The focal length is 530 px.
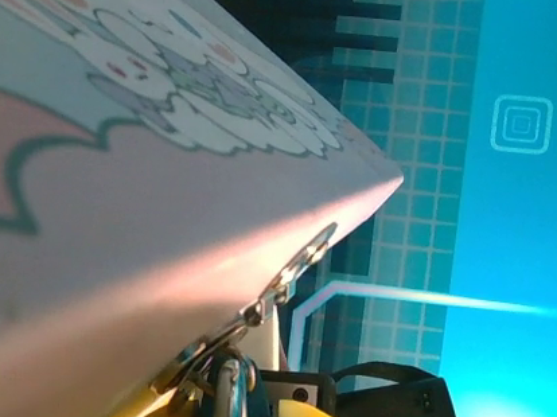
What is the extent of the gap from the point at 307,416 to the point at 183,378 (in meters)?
0.023

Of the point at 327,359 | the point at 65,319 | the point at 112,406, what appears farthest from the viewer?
the point at 327,359

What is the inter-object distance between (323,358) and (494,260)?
26.5cm

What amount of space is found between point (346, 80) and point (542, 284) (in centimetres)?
38.1

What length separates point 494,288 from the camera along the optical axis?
0.723 metres

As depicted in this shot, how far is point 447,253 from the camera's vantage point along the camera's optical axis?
726mm

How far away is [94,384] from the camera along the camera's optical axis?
0.065 metres

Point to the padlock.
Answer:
(252, 397)

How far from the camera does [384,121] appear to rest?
0.736 metres

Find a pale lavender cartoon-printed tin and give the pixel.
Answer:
(4, 260)

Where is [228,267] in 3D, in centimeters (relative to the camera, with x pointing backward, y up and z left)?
(-8.0, -0.9, 0.8)

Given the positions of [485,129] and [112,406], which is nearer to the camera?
[112,406]

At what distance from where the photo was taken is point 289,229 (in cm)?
9.9

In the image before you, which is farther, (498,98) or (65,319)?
(498,98)

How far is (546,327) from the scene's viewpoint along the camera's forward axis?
720 millimetres

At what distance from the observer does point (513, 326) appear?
72.1 cm

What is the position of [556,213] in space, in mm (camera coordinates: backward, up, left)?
(-728, -8, -368)

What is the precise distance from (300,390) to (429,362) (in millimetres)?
580

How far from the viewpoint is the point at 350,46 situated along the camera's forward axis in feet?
2.427
